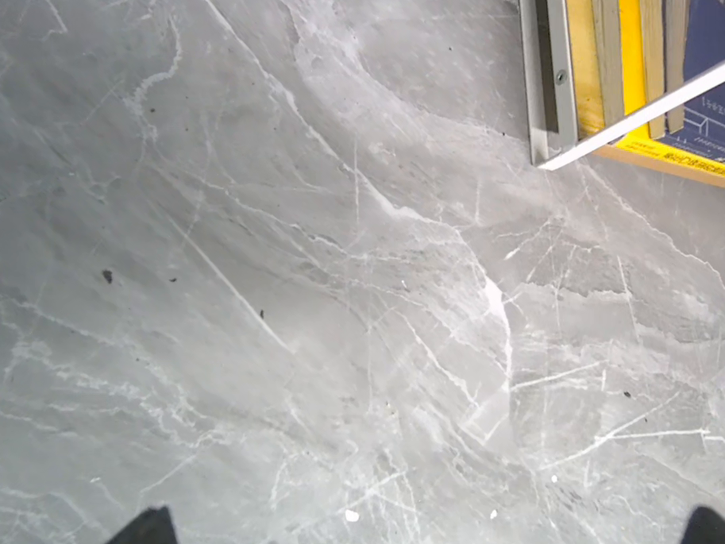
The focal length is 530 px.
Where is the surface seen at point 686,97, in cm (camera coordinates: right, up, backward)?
(13.7, 6.9, -20.4)

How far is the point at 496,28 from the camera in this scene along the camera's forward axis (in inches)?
11.77

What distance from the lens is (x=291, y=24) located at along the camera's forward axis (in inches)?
9.73

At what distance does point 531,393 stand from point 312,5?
0.208 metres

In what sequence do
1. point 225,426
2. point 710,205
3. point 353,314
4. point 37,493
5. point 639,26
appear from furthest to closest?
point 710,205
point 639,26
point 353,314
point 225,426
point 37,493

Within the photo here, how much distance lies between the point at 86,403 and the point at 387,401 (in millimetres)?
110

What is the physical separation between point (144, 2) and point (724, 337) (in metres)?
0.382

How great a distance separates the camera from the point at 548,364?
0.895 ft

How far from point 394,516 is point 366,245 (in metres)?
0.108

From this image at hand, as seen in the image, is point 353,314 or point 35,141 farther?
point 353,314

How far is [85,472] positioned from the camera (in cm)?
19.1

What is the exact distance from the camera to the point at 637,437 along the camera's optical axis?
289 millimetres

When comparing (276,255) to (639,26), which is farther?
(639,26)

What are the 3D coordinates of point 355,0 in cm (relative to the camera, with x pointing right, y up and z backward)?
(-0.3, 12.8, -26.3)

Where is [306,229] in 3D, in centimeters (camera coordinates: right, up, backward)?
(-2.3, 1.8, -23.4)

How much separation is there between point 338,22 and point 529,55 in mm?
119

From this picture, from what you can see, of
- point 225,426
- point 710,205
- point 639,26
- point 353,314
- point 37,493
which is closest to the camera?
point 37,493

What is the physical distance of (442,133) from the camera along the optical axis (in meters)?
0.270

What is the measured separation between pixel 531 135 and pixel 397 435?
0.171 meters

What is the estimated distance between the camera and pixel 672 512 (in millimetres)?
290

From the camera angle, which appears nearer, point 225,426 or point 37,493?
point 37,493

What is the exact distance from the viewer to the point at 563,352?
27.8 centimetres

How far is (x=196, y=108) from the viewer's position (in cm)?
22.4
